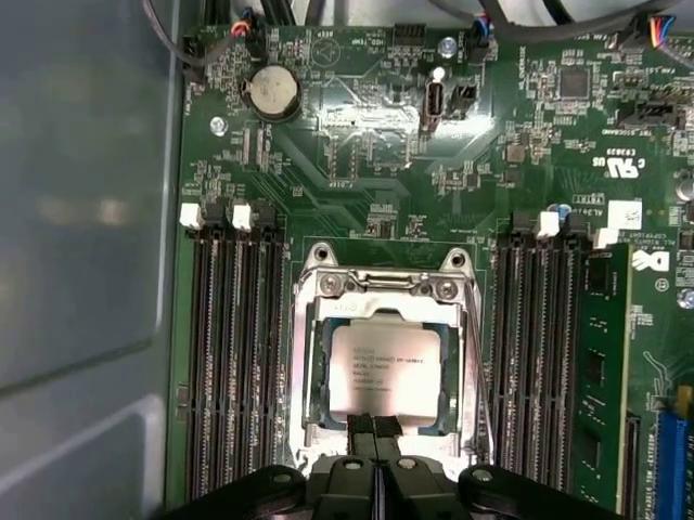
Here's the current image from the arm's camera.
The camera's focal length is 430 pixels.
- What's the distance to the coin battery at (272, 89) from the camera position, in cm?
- roughly 17.4 centimeters
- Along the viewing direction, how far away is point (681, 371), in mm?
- roughly 170 millimeters
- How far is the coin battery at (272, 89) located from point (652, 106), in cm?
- roughly 14.9 centimeters
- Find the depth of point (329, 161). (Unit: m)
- roughly 0.179 meters
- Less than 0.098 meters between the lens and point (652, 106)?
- no
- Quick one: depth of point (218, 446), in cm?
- roughly 17.9 centimeters
